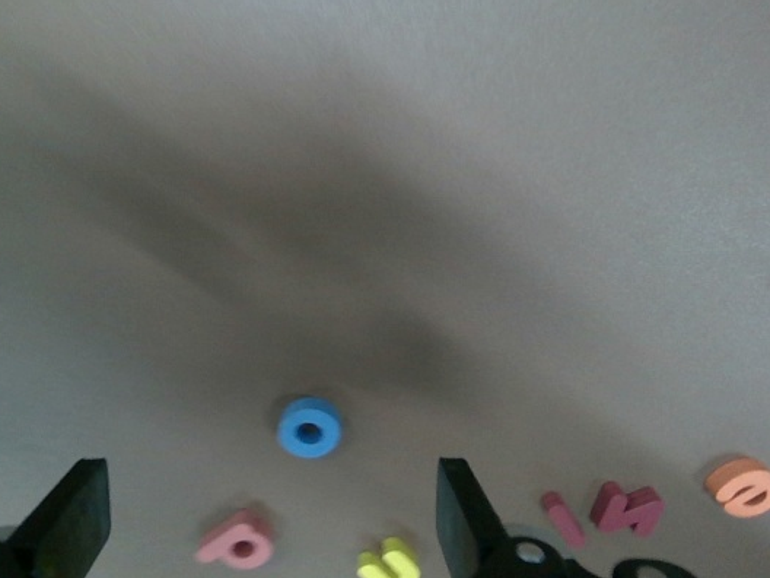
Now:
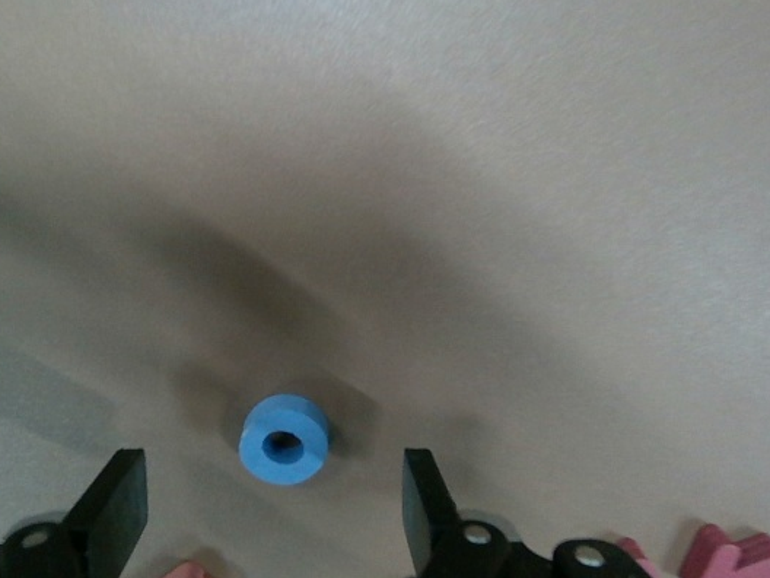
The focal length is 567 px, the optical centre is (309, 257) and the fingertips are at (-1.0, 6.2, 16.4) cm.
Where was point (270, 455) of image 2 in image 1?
[300, 439]
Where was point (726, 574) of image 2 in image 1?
[619, 514]
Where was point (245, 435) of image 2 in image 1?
[280, 426]
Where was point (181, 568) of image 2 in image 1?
[239, 514]
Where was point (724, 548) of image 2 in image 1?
[617, 496]
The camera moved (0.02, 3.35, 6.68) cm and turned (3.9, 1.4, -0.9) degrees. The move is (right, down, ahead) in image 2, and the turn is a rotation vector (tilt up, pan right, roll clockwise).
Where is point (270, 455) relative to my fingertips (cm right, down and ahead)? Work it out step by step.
In image 1: (300, 439)
Lens distortion: small
Corrected for the turn = (300, 439) rotated by (-3.9, -1.4, 0.9) degrees = (282, 482)
Disparity in y = 482 - 455 = 27 px
Pixels from centre = 482 - 257 = 225 px
Depth = (focal length * move down - pixels from centre * move ahead) / disparity = (567 * 3.35 - 225 * 6.68) / 27 = (1899.45 - 1503) / 27 = 396.45 / 27 = 14.7 cm
Right of the camera = (x - centre x) * depth / focal length = (270 - 309) * 14.7 / 567 = -1.0 cm
Down from the camera = (y - centre y) * depth / focal length = (455 - 257) * 14.7 / 567 = 5.1 cm
From the fingertips = (right, down, depth) - fingertips = (-1.0, 5.1, 14.7) - (-1.0, 6.2, 16.4) = (0.0, -1.1, -1.7) cm
Between the fingers? maybe
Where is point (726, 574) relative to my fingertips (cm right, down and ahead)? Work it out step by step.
In image 1: (619, 514)
Lens distortion: small
Corrected for the turn = (619, 514) rotated by (-3.9, -1.4, 0.9) degrees = (607, 563)
Disparity in x = 607 - 726 = -119 px
Pixels from centre = 607 - 309 = 298 px
Depth = (focal length * move right - pixels from centre * move ahead) / disparity = (567 * 0.02 - 298 * 6.68) / (-119) = (11.34 - 1990.64) / (-119) = -1979.3 / (-119) = 16.6 cm
Right of the camera = (x - centre x) * depth / focal length = (726 - 309) * 16.6 / 567 = 12.2 cm
Down from the camera = (y - centre y) * depth / focal length = (574 - 257) * 16.6 / 567 = 9.3 cm
From the fingertips = (right, down, depth) - fingertips = (12.2, 9.3, 16.6) - (-1.0, 6.2, 16.4) = (13.2, 3.1, 0.2) cm
Between the fingers? no
